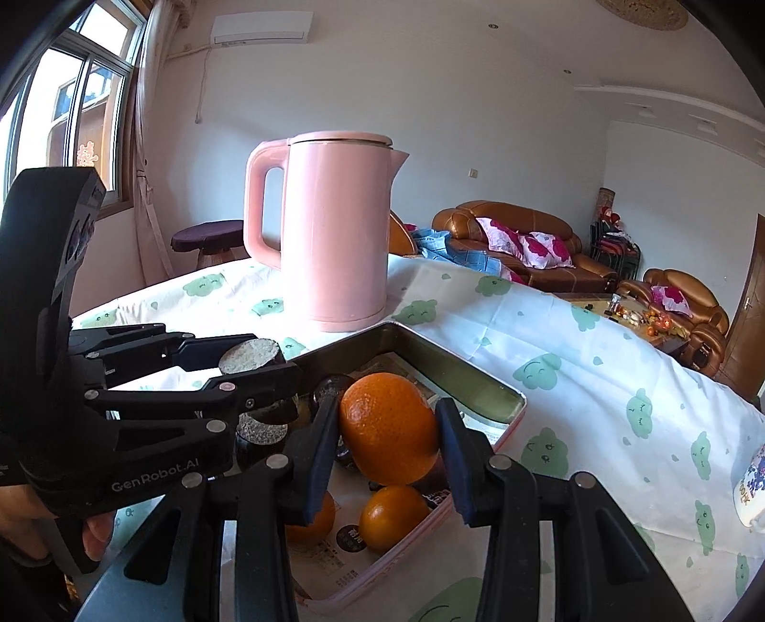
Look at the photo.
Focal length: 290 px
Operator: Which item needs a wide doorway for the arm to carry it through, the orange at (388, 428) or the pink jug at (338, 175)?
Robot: the pink jug
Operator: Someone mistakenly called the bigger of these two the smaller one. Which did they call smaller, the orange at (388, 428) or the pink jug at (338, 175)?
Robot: the pink jug
